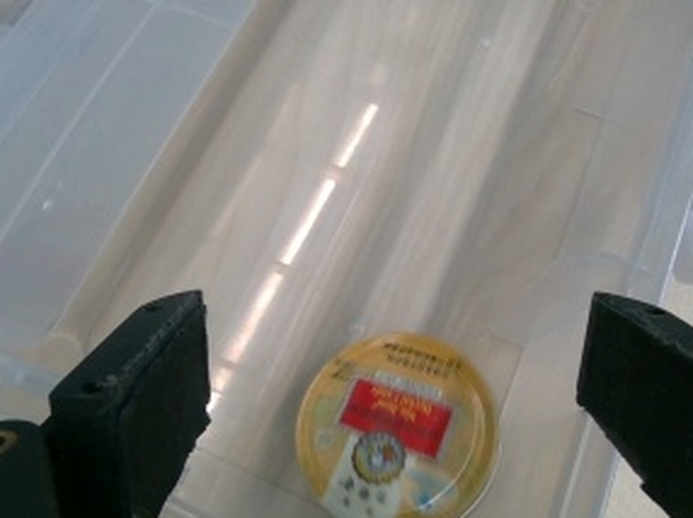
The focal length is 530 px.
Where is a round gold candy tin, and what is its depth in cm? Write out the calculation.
Position in the image: (396, 429)
Endpoints: (296, 435), (497, 435)
Span in the image = 497 - 296 = 201 px
True span ~ 7.2 cm
Depth = focal length * true span / span in the image = 530 * 7.2 / 201 = 19.0 cm
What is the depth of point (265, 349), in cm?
22.6
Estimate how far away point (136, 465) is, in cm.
6.9
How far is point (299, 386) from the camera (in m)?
0.221
